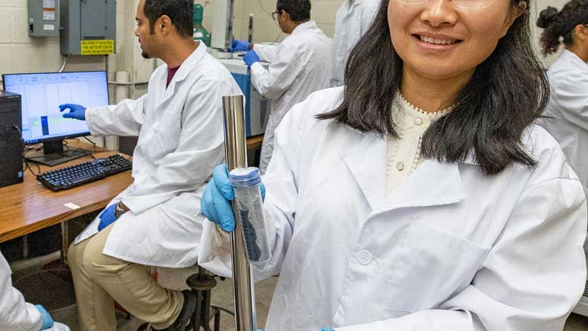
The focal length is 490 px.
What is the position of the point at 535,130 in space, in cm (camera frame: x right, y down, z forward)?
(41, -6, 81)

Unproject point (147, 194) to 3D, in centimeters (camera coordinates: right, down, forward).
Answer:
(-52, 10, 175)

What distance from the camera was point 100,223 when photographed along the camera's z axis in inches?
70.4

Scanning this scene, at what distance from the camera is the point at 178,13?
1834 millimetres

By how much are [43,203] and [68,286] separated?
0.98 metres

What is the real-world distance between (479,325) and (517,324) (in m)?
0.05

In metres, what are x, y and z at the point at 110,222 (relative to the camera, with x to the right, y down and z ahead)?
(-0.66, 0.20, 1.77)

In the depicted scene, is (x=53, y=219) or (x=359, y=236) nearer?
(x=359, y=236)

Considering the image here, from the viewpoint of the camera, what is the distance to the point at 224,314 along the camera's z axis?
2.38 metres

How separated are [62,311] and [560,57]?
2.51 meters

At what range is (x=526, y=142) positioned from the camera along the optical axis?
2.59 ft

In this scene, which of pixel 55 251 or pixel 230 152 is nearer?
pixel 230 152

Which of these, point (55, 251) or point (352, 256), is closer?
point (352, 256)

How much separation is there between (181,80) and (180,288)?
2.53ft

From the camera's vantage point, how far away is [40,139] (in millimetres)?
2100

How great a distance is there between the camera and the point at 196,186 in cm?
179

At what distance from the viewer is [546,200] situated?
28.3 inches

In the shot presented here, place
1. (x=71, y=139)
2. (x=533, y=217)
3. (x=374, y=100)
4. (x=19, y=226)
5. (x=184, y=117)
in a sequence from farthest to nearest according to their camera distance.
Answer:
(x=71, y=139)
(x=184, y=117)
(x=19, y=226)
(x=374, y=100)
(x=533, y=217)

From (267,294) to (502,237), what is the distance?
76.8 inches

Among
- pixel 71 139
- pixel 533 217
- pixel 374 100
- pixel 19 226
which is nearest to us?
pixel 533 217

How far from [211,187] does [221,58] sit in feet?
7.93

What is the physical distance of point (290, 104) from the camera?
2917 millimetres

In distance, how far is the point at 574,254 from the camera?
0.74 m
